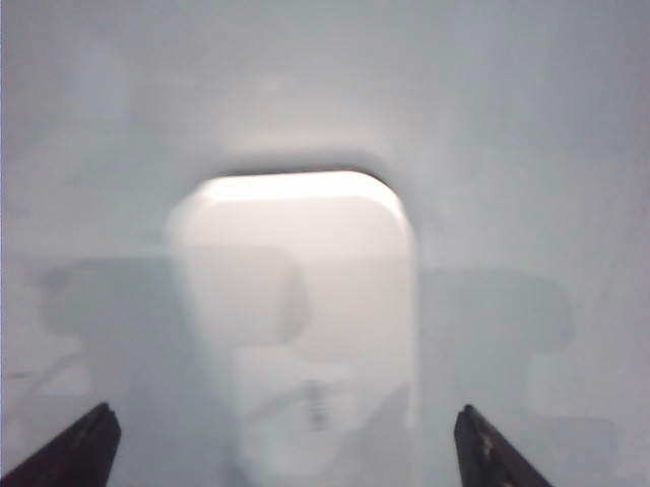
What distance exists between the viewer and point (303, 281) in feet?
0.496

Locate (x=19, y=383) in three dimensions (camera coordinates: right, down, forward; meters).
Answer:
(-0.126, 0.057, 0.187)

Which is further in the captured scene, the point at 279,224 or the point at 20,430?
the point at 20,430

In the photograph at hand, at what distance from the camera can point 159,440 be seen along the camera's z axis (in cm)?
20.3

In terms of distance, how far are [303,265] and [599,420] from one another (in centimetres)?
13.5

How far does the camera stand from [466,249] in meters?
0.140

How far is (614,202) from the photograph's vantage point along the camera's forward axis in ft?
0.434

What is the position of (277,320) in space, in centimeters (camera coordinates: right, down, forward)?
(-1.9, 2.7, 16.1)

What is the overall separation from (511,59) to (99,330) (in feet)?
0.524

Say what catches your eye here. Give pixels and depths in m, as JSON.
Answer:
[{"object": "eraser", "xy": [305, 295], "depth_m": 0.154}]

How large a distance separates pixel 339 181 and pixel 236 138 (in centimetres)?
3.1

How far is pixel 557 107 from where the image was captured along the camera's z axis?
0.119 meters

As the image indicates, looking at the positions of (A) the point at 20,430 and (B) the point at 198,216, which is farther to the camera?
(A) the point at 20,430

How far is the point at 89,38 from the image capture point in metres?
0.115

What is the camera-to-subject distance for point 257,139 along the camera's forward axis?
12.7 centimetres

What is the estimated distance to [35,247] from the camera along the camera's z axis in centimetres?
15.0

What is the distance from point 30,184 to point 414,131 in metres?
0.113
